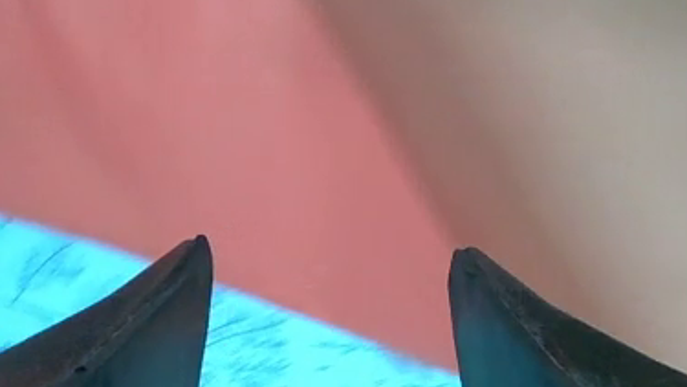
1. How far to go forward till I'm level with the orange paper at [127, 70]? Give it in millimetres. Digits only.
148
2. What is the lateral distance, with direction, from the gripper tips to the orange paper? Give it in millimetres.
left: 88
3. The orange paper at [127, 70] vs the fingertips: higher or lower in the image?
higher
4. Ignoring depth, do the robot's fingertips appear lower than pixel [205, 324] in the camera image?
no
